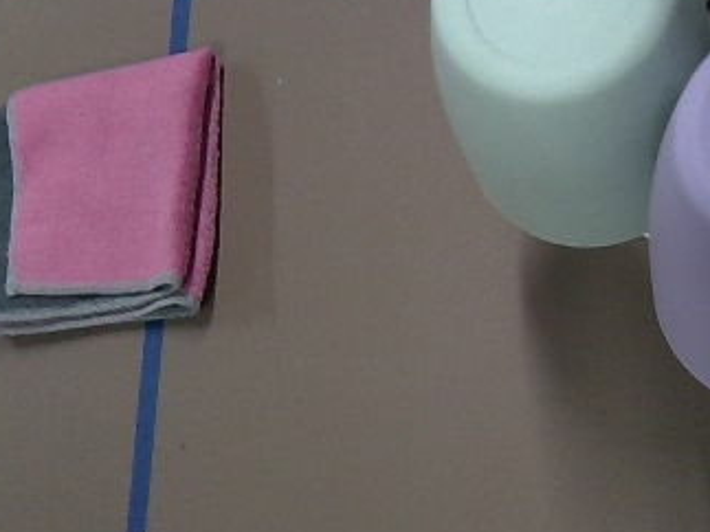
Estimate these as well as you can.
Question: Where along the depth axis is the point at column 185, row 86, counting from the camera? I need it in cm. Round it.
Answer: Its depth is about 45 cm.

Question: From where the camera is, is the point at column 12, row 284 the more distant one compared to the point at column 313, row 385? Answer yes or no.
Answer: yes

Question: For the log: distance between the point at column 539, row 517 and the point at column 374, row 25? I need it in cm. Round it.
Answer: Around 21 cm.

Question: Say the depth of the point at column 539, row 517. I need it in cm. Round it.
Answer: Roughly 35 cm.

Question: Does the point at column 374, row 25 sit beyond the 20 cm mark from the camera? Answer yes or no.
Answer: yes

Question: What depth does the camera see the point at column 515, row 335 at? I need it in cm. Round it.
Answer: Around 37 cm.

